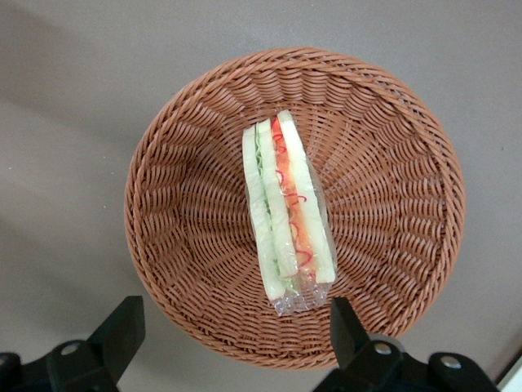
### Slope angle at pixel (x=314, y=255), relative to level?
38°

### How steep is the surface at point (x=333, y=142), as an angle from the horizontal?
6°

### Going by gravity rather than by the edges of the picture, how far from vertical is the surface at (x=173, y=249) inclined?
31°

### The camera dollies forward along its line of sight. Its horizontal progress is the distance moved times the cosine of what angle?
75°

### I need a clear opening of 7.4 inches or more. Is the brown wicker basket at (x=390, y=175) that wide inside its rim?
yes

